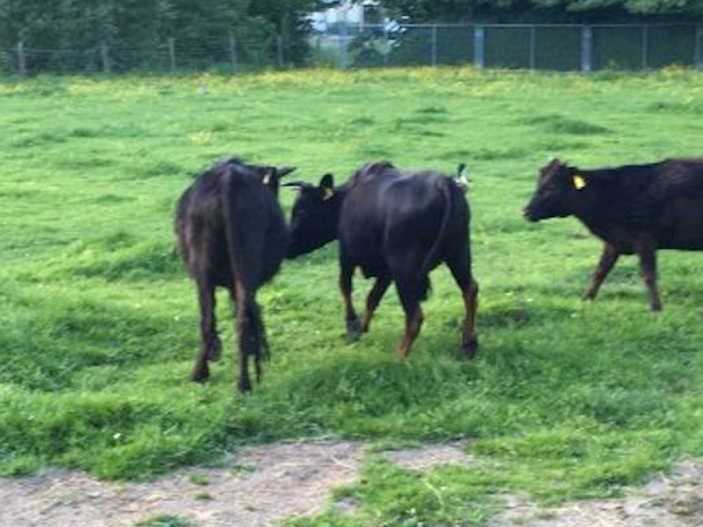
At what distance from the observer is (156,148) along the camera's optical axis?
18.5m

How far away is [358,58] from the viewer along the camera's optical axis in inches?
1729

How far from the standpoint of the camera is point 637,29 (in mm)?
41738

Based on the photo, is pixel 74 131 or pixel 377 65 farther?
pixel 377 65

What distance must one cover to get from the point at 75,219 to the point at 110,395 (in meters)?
6.55

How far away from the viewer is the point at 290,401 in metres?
6.83

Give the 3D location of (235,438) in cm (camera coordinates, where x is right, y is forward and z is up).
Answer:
(-58, 640, -88)

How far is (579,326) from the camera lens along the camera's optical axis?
844 cm

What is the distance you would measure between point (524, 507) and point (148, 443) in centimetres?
183

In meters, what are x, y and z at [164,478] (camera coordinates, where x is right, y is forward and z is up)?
(-0.87, 5.90, -1.00)

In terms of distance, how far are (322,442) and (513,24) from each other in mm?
38242

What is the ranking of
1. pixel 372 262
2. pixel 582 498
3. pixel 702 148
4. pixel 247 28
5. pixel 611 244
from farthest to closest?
pixel 247 28 → pixel 702 148 → pixel 611 244 → pixel 372 262 → pixel 582 498

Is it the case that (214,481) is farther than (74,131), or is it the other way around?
(74,131)

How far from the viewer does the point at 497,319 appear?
8636mm

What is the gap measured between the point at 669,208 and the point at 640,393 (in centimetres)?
285

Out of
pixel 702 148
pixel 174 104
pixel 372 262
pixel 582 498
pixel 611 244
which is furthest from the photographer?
pixel 174 104

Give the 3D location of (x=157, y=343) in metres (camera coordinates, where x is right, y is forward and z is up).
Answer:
(-1.24, 8.19, -0.51)

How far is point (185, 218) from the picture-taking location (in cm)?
744

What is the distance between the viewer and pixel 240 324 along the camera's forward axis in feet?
22.5

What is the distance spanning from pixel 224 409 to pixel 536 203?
436cm

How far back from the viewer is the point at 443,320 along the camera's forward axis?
337 inches

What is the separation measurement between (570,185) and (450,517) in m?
5.05
